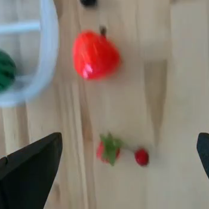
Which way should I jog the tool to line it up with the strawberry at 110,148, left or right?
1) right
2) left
2
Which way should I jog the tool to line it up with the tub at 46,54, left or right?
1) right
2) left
2
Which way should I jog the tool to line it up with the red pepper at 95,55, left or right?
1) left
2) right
1
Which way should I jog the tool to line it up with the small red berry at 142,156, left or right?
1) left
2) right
2
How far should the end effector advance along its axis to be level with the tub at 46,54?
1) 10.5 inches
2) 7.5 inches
2
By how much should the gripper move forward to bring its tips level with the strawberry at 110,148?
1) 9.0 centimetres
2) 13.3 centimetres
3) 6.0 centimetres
2
